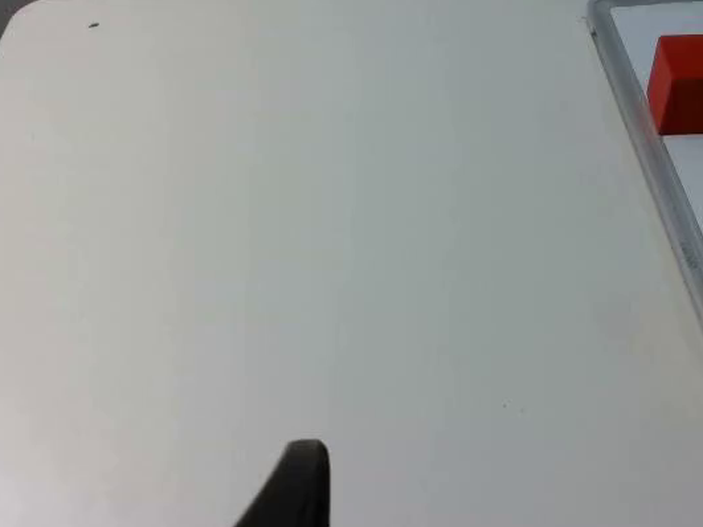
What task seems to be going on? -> Possibly picking or placing a block
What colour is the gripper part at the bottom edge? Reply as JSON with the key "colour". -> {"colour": "black"}
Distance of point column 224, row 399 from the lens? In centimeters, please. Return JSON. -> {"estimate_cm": 45.6}
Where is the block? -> The block is at the right edge of the view, inside the grey-rimmed area on the white surface.
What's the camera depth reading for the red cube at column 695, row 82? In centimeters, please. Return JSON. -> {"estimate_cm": 54.0}
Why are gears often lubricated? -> Lubricant reduces friction and wear between the gear teeth.
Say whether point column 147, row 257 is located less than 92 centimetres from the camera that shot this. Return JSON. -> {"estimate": true}
